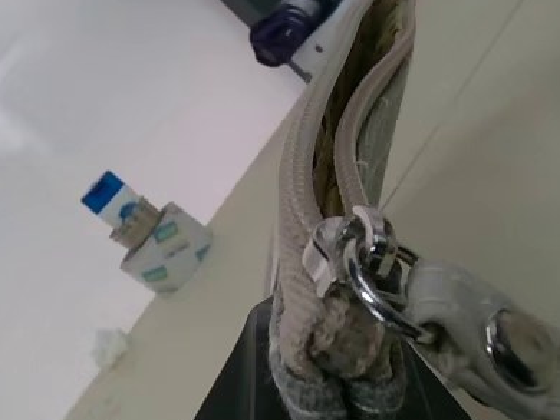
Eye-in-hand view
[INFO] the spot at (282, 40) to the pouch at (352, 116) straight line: 527 mm
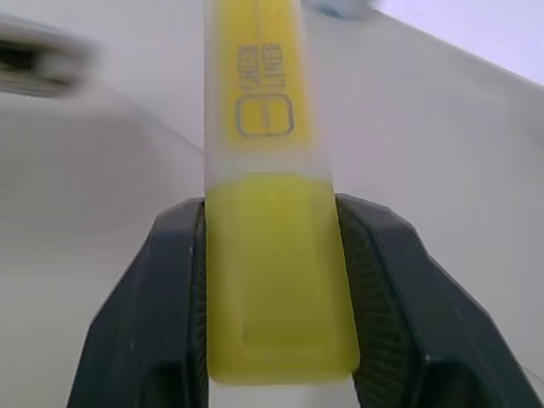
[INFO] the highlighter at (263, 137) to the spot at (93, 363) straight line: 55 mm
